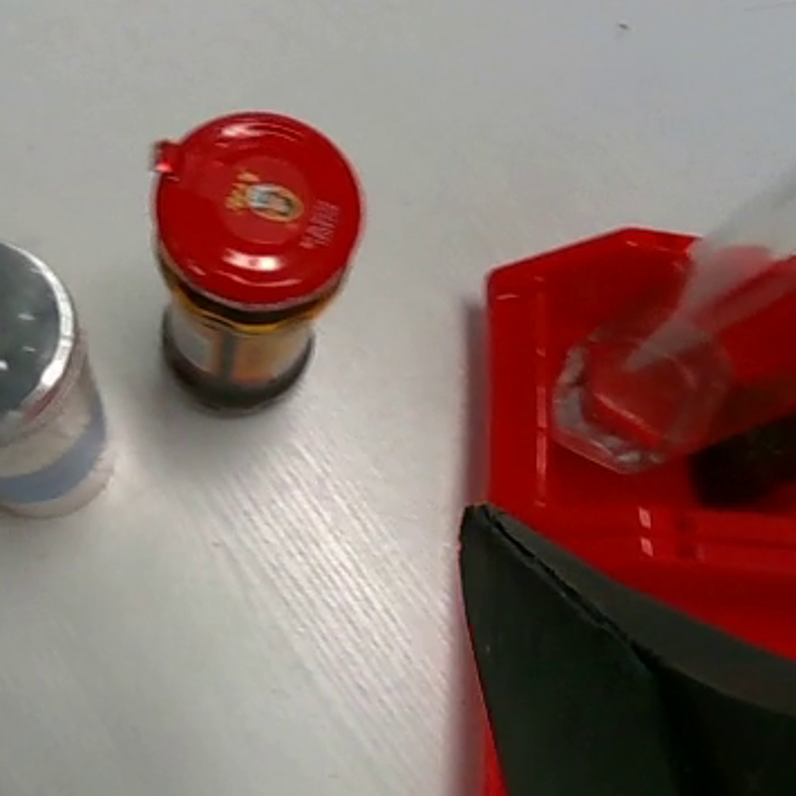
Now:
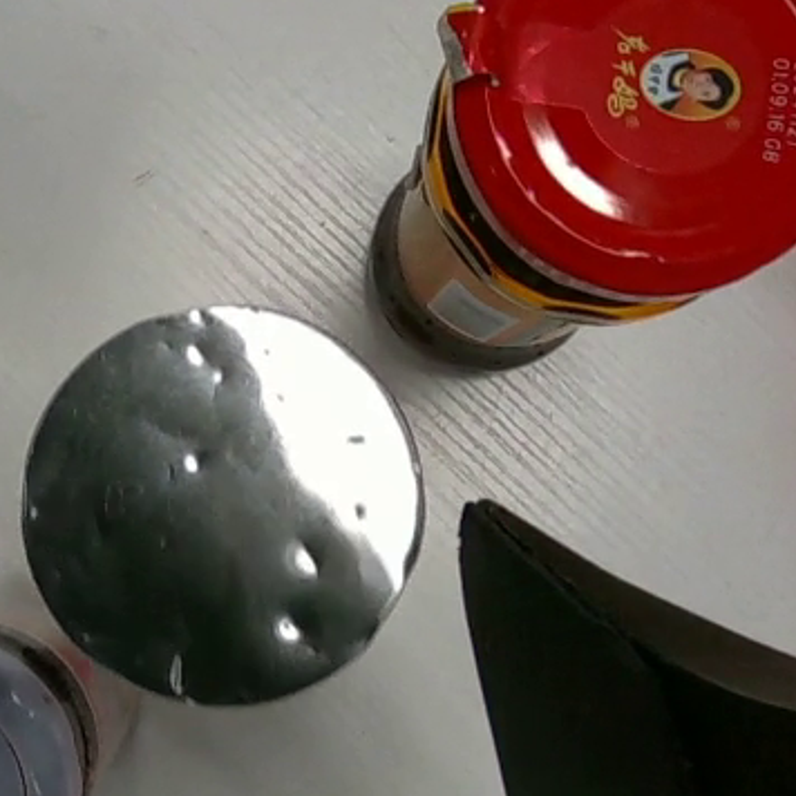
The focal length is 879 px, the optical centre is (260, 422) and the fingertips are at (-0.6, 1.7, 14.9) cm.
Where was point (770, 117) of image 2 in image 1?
[309, 226]
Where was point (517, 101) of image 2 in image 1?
[184, 190]
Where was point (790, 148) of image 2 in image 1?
[318, 244]
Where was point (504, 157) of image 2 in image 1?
[173, 217]
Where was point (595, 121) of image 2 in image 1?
[222, 209]
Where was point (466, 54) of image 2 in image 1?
[162, 161]
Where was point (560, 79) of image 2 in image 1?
[207, 184]
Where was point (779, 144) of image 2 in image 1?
[312, 240]
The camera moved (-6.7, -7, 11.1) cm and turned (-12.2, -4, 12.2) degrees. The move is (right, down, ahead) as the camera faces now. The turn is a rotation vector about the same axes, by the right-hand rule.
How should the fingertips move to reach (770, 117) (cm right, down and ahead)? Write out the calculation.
In image 1: (309, 226)
Lens distortion: small
Without the rotation = (309, 226) rotated by (12.2, 4, -12.2) degrees = (310, 3)
Shift in x = 310 - 770 = -460 px
Pixels from centre = 310 - 260 = 50 px
Depth = (focal length * move right - pixels from centre * move ahead) / shift = (879 * (-6.7) - 50 * 11.1) / (-460) = (-5889.3 - 555) / (-460) = -6444.3 / (-460) = 14.0 cm
Right of the camera = (x - centre x) * depth / focal length = (770 - 260) * 14.0 / 879 = 8.1 cm
Down from the camera = (y - centre y) * depth / focal length = (117 - 422) * 14.0 / 879 = -4.9 cm
Offset = (right, down, depth) - fingertips = (8.1, -4.9, 14.0) - (-0.6, 1.7, 14.9) = (8.7, -6.6, -0.9) cm
Is that point where the fingertips would close? no
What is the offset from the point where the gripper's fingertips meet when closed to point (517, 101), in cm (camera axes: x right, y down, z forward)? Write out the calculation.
In image 1: (184, 190)
Lens distortion: small
Without the rotation = (184, 190) rotated by (12.2, 4, -12.2) degrees = (170, -5)
Shift in x = 170 - 517 = -347 px
Pixels from centre = 170 - 260 = -90 px
Depth = (focal length * move right - pixels from centre * move ahead) / shift = (879 * (-6.7) - (-90) * 11.1) / (-347) = (-5889.3 - (-999)) / (-347) = -4890.3 / (-347) = 14.1 cm
Right of the camera = (x - centre x) * depth / focal length = (517 - 260) * 14.1 / 879 = 4.1 cm
Down from the camera = (y - centre y) * depth / focal length = (101 - 422) * 14.1 / 879 = -5.1 cm
Offset = (right, down, depth) - fingertips = (4.1, -5.1, 14.1) - (-0.6, 1.7, 14.9) = (4.7, -6.8, -0.8) cm
Is that point where the fingertips would close? no
